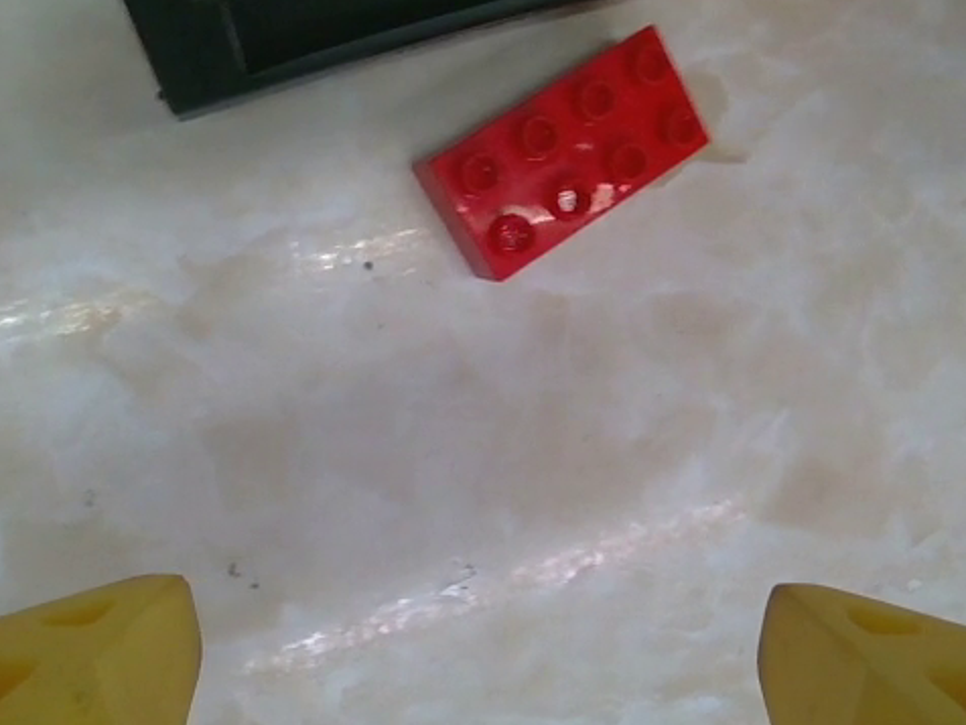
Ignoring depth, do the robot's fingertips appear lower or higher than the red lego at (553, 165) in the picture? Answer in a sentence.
In the picture, the robot's fingertips appear lower than the red lego at (553, 165).
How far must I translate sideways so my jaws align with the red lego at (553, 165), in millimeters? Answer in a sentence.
The side offset from the fingertips to the red lego at (553, 165) works out to 16mm to the right.
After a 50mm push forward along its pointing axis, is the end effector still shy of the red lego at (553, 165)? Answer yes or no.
Yes
